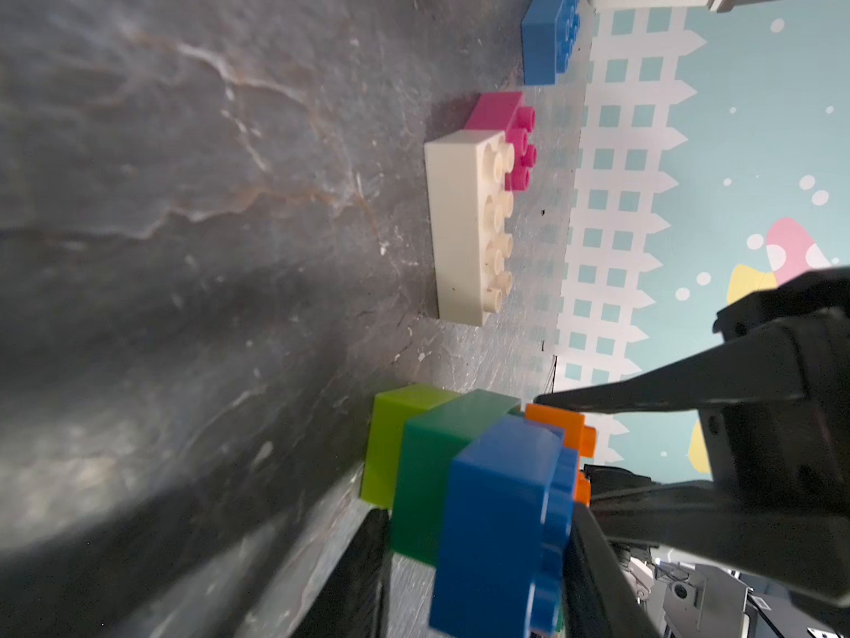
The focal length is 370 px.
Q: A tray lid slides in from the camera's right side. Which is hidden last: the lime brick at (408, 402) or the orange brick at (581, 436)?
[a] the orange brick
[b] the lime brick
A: b
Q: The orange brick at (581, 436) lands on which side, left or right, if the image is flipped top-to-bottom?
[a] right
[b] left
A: a
